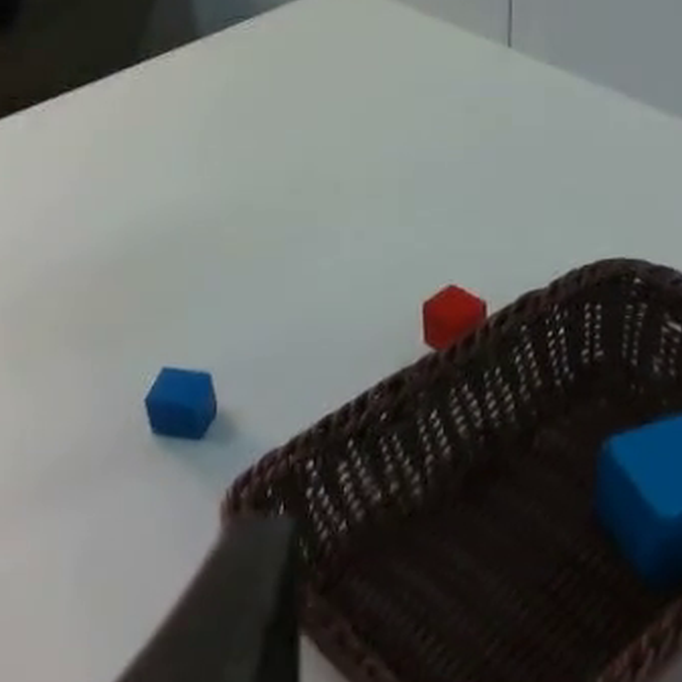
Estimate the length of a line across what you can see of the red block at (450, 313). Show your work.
Physical size ≈ 3.7 cm
Opposite edges: (423, 332), (476, 297)
Size in the image = sqrt((476 - 423)^2 + (332 - 297)^2) = 64 px
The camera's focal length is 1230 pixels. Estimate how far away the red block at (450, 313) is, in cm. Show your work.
Distance = focal length * physical size / size in the image = 1230 * 3.7 / 64 = 71.1 cm
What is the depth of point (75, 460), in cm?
67.8
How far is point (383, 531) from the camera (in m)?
0.607
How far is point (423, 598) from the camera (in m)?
0.578
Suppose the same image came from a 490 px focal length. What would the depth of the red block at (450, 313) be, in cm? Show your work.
Distance = focal length * physical size / size in the image = 490 * 3.7 / 64 = 28.3 cm
